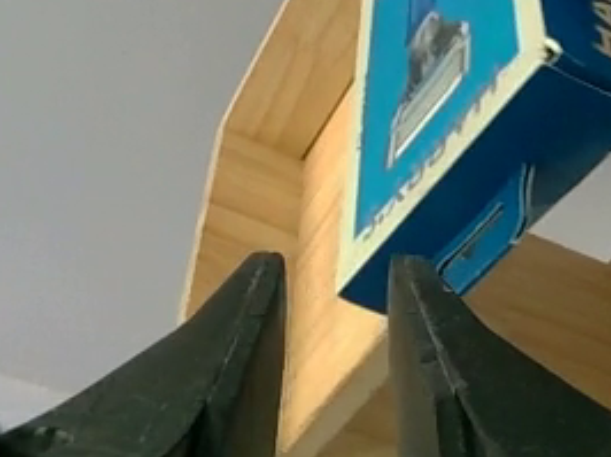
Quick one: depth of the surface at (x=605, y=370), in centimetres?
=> 51.7 centimetres or so.
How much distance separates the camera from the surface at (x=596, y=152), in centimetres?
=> 22.3 centimetres, roughly.
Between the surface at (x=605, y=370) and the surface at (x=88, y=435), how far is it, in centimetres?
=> approx 48.3 centimetres
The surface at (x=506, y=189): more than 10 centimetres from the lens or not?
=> yes
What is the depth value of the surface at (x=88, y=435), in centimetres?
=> It's 7.8 centimetres away.
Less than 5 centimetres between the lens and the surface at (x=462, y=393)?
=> no
